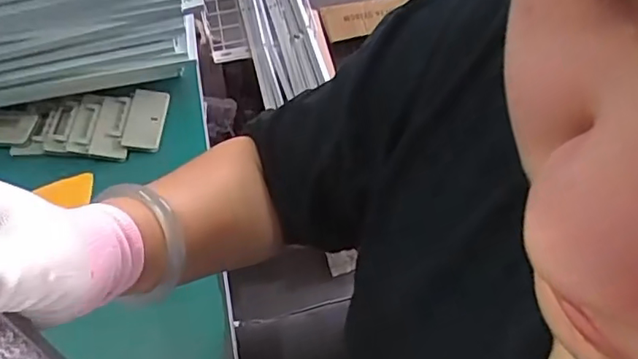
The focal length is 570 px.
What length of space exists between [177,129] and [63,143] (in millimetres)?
134

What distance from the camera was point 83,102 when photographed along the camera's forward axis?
679 mm

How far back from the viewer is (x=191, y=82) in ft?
2.220

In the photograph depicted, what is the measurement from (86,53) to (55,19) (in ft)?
0.162

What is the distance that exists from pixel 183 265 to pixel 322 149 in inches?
4.77

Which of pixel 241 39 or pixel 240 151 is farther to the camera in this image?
pixel 241 39

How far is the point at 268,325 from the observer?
0.717 meters

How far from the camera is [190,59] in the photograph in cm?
64.3

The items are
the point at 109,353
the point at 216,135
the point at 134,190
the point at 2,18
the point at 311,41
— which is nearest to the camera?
the point at 134,190

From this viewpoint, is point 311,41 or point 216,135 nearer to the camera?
point 311,41

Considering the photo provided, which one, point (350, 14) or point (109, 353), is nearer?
point (109, 353)

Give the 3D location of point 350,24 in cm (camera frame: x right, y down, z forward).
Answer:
(7.2, -35.0, 127.8)

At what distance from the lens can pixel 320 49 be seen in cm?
101.9

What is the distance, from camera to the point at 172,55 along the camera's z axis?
64.2 centimetres

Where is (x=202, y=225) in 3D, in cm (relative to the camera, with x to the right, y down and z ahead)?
(-8.1, 3.2, 39.2)

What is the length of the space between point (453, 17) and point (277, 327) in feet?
1.687

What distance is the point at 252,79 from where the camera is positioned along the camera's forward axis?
56.23 inches

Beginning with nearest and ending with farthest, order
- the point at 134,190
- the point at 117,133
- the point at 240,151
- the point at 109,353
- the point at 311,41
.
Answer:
the point at 134,190 < the point at 240,151 < the point at 109,353 < the point at 117,133 < the point at 311,41

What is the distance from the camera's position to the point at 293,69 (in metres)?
1.007

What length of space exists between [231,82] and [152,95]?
0.710m

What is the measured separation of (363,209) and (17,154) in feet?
1.574

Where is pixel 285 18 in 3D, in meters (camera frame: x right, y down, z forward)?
(-0.061, -0.297, 1.046)

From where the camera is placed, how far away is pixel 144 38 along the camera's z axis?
0.619m
